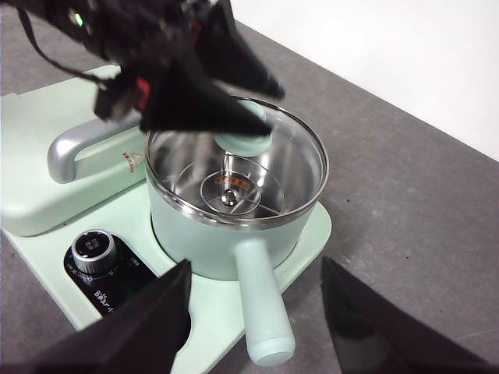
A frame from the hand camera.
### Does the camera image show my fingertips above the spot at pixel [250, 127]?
No.

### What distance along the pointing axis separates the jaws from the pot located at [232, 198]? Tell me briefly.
202 mm from the fingertips.

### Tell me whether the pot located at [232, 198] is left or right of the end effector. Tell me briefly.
Looks like left.

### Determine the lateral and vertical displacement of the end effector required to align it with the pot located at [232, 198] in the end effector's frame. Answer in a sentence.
Go 22 mm left and 59 mm down.

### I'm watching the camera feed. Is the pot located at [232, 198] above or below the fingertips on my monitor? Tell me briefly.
The pot located at [232, 198] appears above the fingertips in the 2D image.

